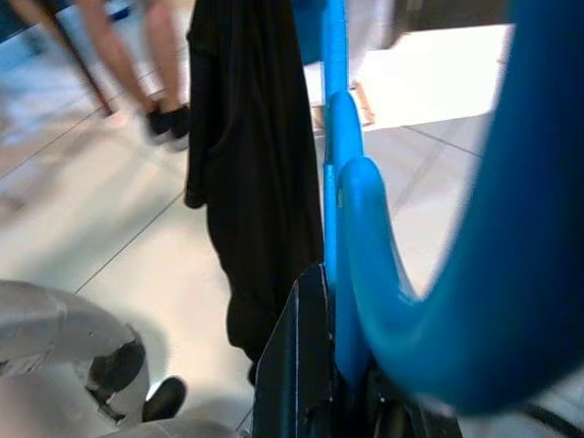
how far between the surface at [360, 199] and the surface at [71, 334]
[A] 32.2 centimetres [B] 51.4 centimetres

[B]

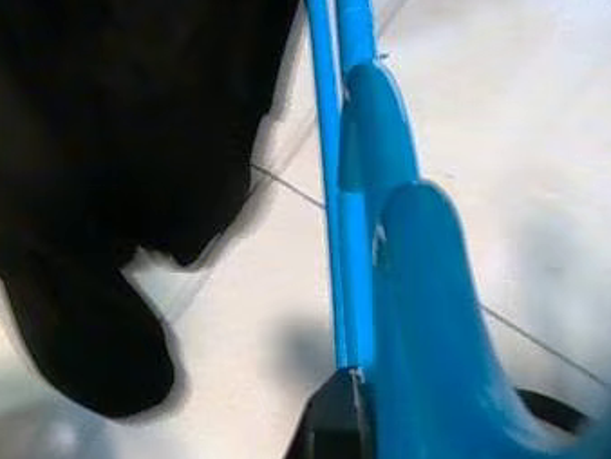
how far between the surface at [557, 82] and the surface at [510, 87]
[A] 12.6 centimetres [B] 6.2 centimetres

[B]

